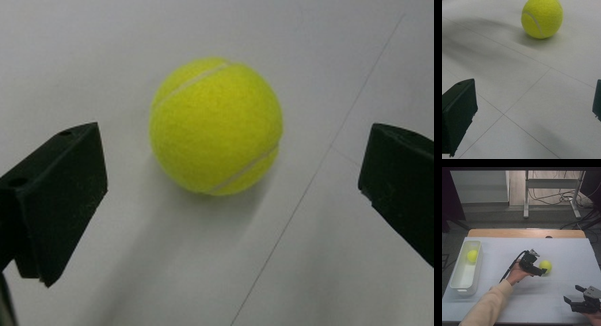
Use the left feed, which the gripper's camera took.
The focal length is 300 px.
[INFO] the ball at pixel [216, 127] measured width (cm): 6.0
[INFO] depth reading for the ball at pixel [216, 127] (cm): 11.7
